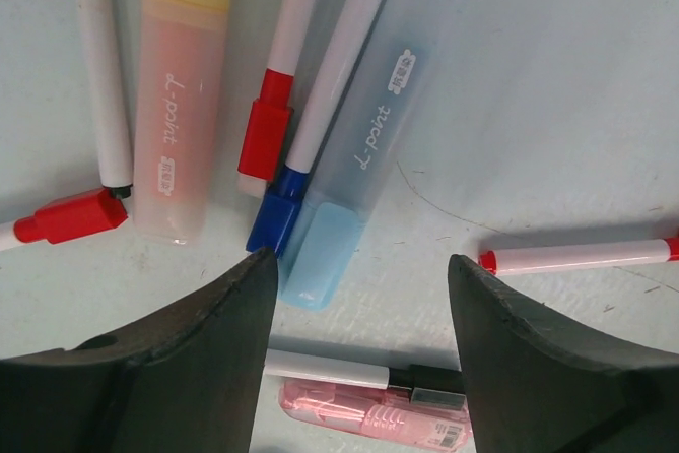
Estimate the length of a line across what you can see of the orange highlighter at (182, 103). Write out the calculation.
Actual size ~ 2.3 cm
Edges: (137, 101), (217, 105)
Size in pixels = sqrt((217 - 137)**2 + (105 - 101)**2) = 80 px
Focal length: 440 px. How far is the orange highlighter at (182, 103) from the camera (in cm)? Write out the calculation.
Depth = focal length * actual size / size in pixels = 440 * 2.3 / 80 = 12.6 cm
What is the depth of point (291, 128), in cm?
14.5
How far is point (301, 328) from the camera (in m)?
0.179
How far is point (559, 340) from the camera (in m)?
0.075
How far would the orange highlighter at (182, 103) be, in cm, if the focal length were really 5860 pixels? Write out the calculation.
Depth = focal length * actual size / size in pixels = 5860 * 2.3 / 80 = 168.5 cm
